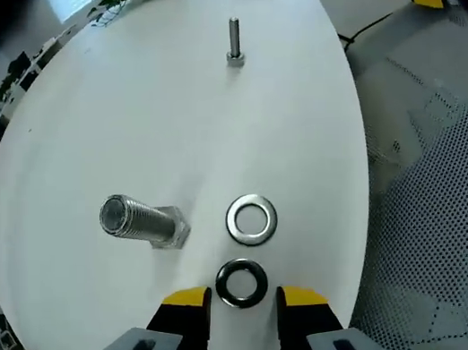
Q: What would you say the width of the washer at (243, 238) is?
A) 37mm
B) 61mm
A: A)
